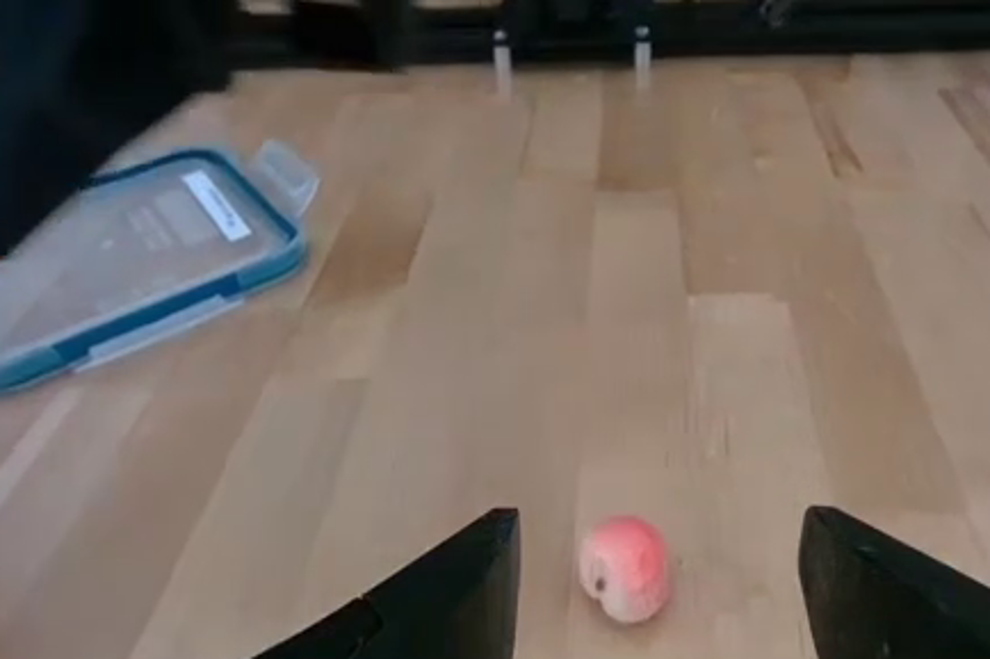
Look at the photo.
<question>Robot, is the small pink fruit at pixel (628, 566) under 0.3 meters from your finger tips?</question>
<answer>yes</answer>
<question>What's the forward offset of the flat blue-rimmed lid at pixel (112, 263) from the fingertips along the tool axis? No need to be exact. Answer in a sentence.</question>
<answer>Measured along the approach axis, the fingertips are short of the flat blue-rimmed lid at pixel (112, 263) by 0.29 meters.</answer>
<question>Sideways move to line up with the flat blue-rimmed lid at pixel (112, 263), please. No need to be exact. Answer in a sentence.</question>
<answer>In the left-right direction, the flat blue-rimmed lid at pixel (112, 263) is displaced from the claw by 0.27 meters to the left.</answer>
